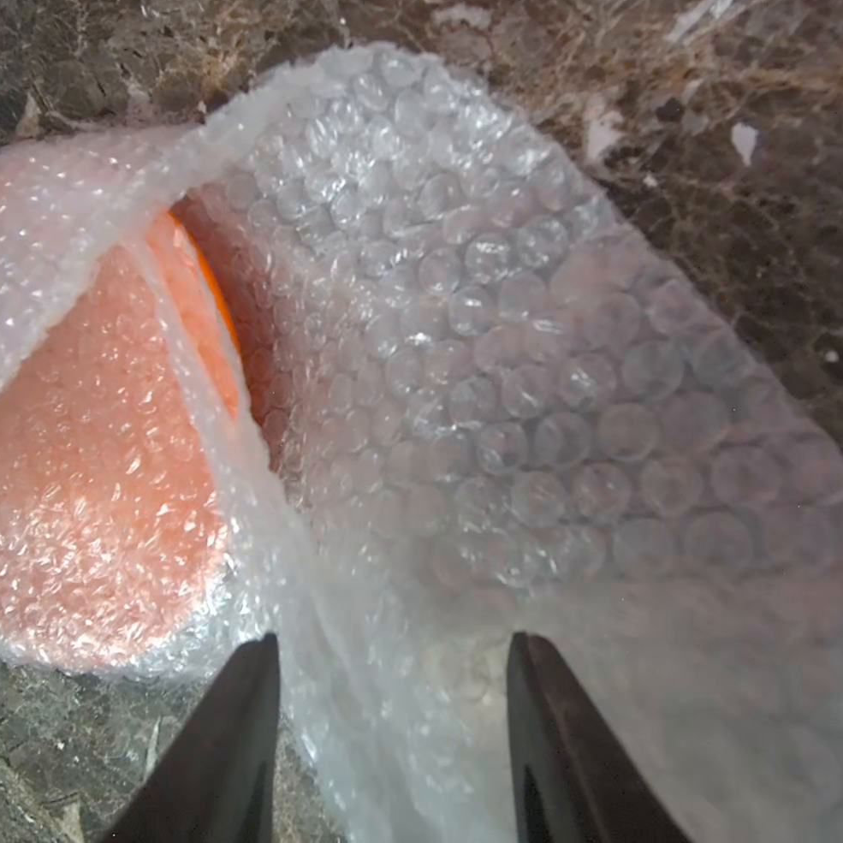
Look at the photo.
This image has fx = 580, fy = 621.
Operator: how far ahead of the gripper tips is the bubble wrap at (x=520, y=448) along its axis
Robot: 5.1 centimetres.
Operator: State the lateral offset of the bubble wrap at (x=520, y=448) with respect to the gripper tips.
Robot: Right 3.2 centimetres.
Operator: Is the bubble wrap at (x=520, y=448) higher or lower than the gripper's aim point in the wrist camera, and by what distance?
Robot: Up 0.5 centimetres.
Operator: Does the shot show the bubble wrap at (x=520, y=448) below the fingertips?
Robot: No.
